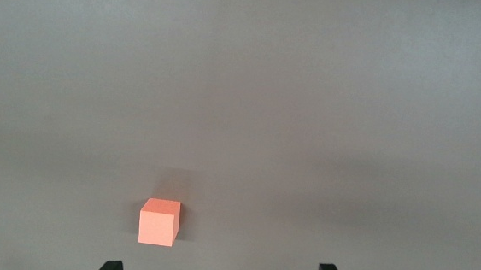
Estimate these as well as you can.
In the gripper's forward direction, the gap from the tips to the orange block measures 40.3 centimeters.
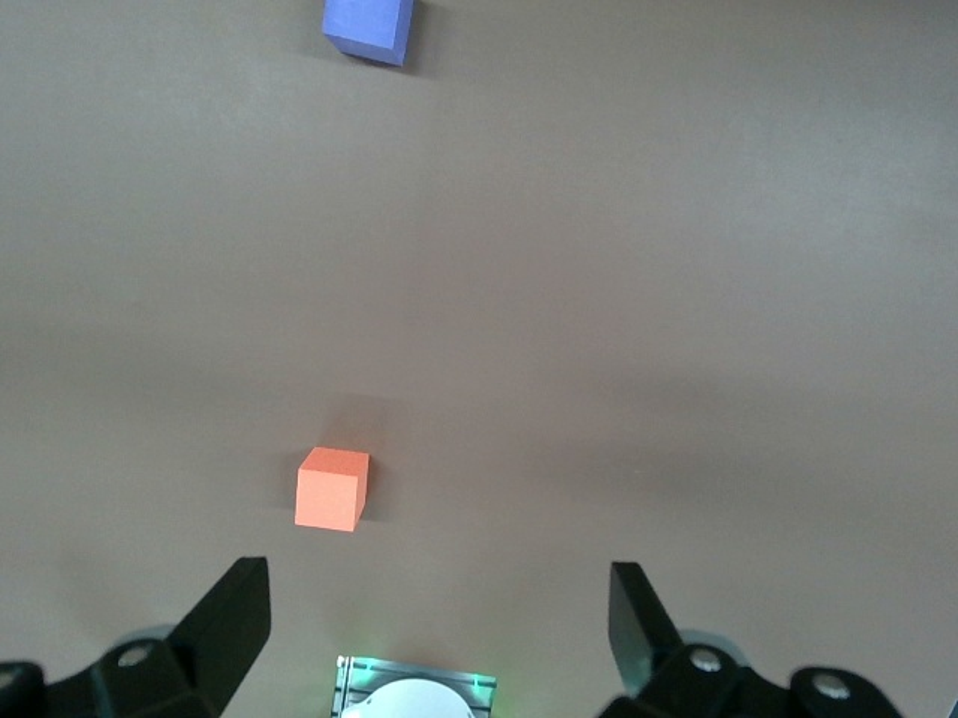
In the gripper's forward direction, the gap from the tips to the orange block measures 40.2 centimeters.
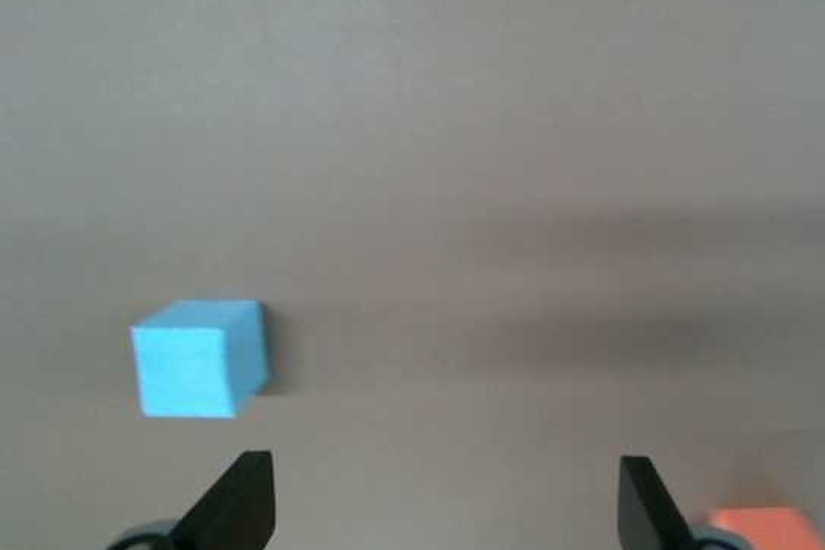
In the gripper's forward direction, the gap from the tips to the blue block at (201, 350) measures 20.0 centimeters.
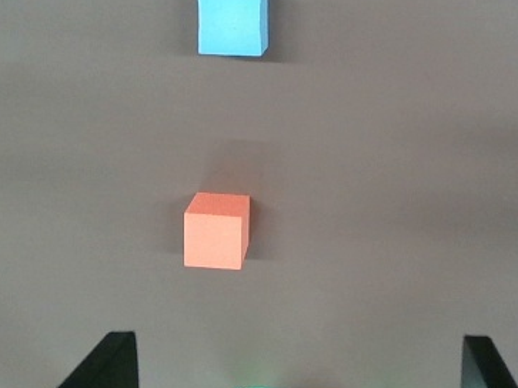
In the gripper's forward direction, the gap from the tips to the blue block at (231, 12) measures 36.5 centimeters.
